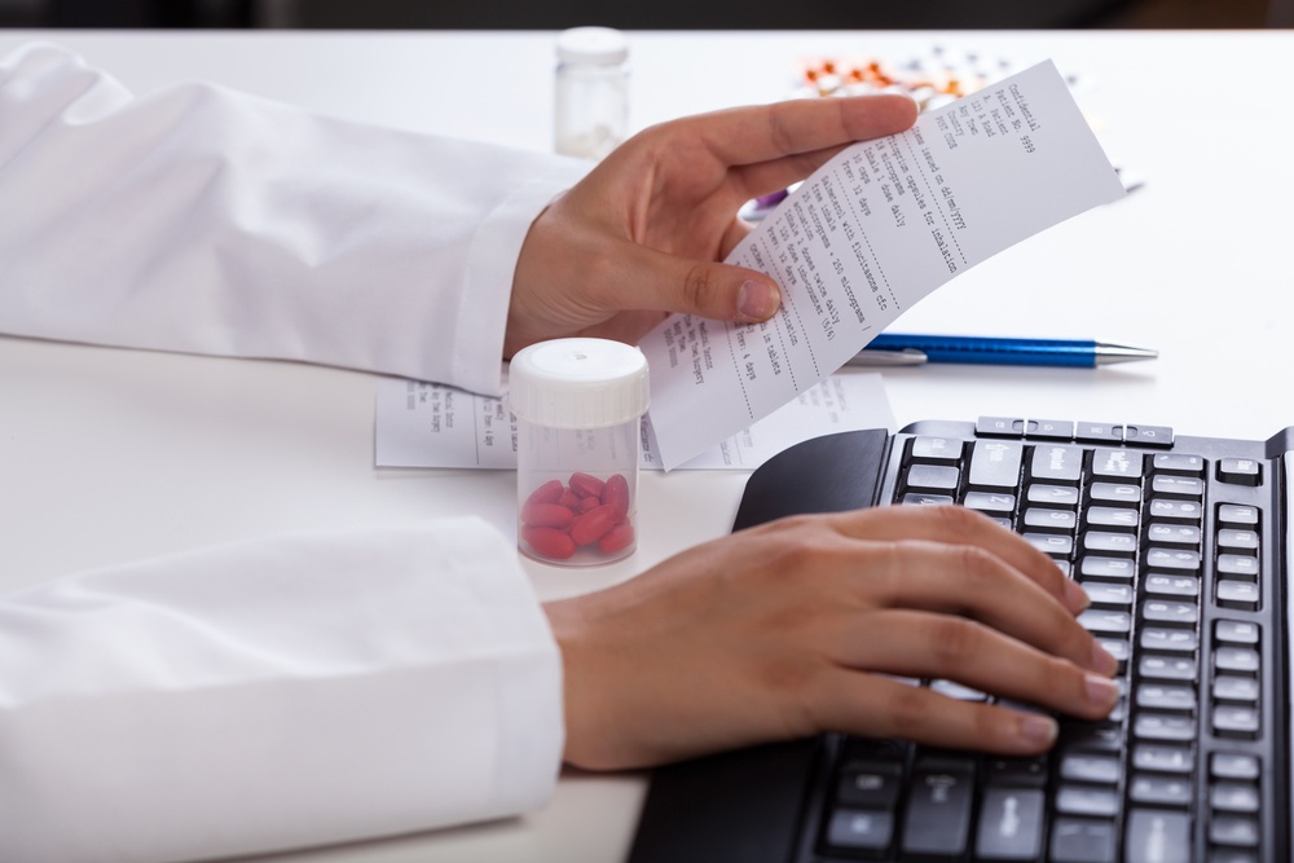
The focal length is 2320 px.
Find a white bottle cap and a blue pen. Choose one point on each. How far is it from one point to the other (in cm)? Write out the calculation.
White bottle cap: at (579, 383), depth ≈ 78.4 cm
Blue pen: at (994, 351), depth ≈ 94.1 cm
Gap in the image plane ≈ 16.5 cm
Depth gap = 94.1 − 78.4 = 15.7 cm
Straight-line distance = √(gap in the image plane² + depth gap²) = √(16.5² + 15.7²) = 22.8 cm
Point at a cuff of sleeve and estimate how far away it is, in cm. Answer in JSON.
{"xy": [497, 273], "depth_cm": 93.5}
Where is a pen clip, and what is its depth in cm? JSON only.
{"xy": [888, 357], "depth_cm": 93.9}
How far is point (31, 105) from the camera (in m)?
0.977
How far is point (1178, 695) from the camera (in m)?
0.699
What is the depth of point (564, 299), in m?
0.926
